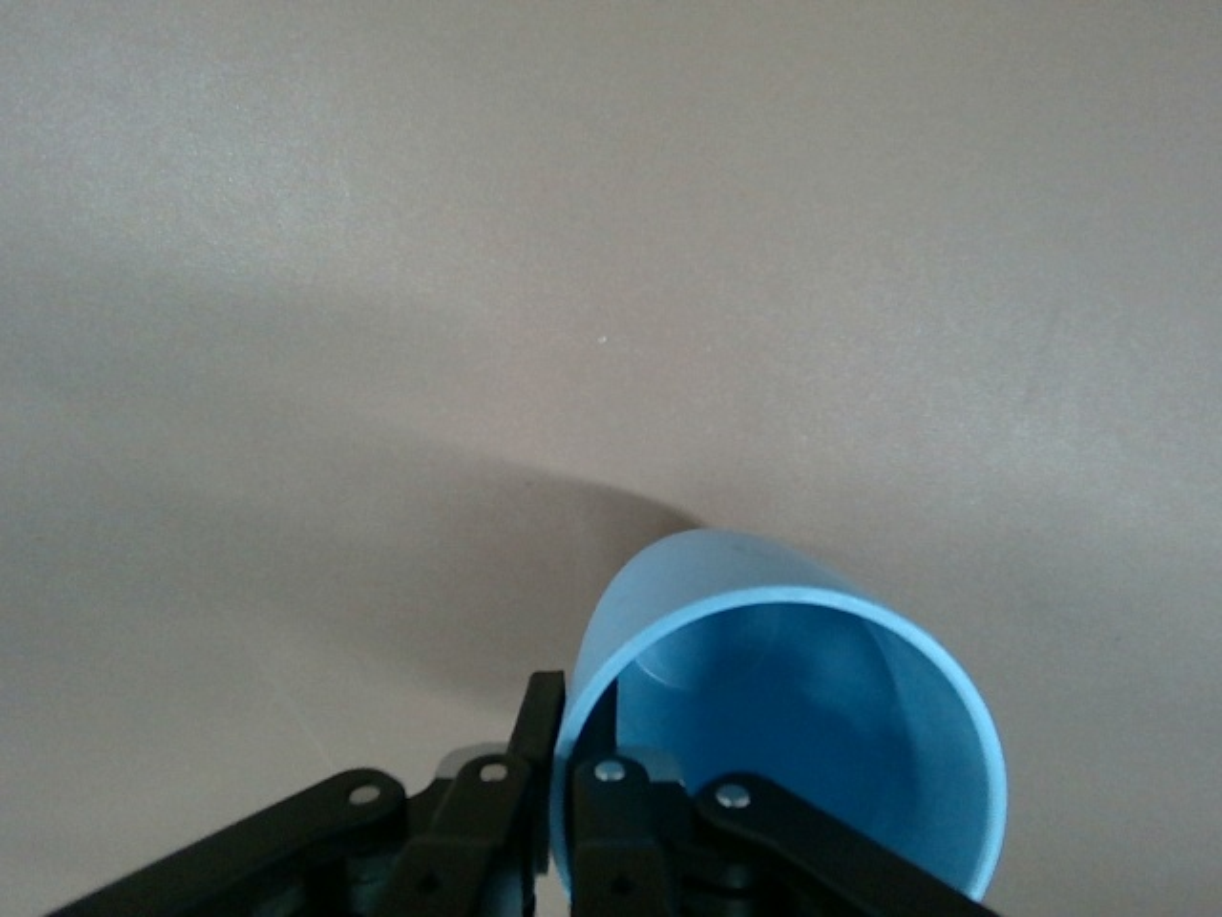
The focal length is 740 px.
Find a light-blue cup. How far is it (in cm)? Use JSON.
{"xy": [802, 726], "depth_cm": 19.1}
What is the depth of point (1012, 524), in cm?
22.4
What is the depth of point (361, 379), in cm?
21.5
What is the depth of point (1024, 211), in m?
0.21
